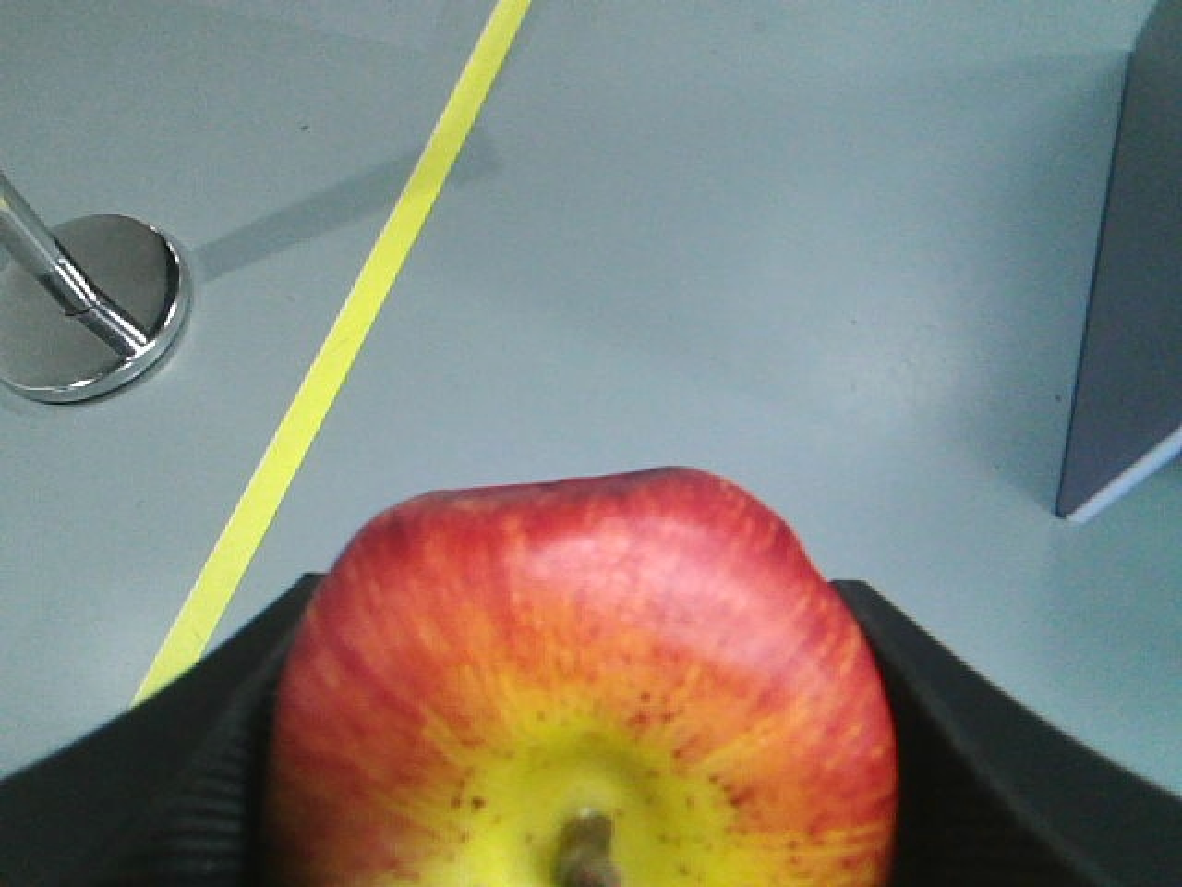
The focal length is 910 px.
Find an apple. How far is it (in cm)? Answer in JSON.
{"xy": [584, 682], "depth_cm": 8.8}
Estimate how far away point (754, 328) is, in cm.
125.2
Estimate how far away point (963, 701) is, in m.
0.092
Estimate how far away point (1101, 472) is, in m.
1.001
